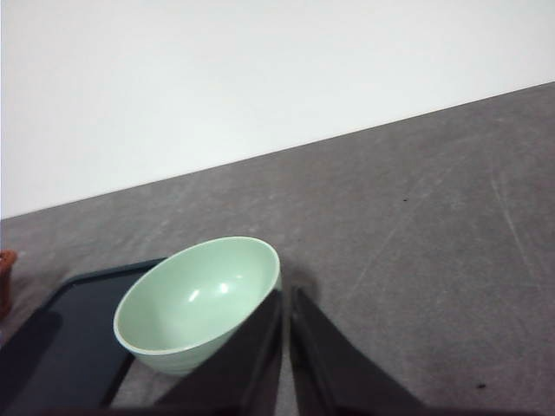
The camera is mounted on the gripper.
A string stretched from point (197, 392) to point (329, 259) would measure 32.9 cm.
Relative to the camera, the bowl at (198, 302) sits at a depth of 36.8 cm.
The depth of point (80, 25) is 65.5 cm.
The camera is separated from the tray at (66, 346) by 37.9 cm.
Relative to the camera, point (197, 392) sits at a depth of 7.1 cm.
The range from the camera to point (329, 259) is 39.4 cm.
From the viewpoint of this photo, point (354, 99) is 69.0 cm away.
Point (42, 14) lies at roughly 64.9 cm from the camera.
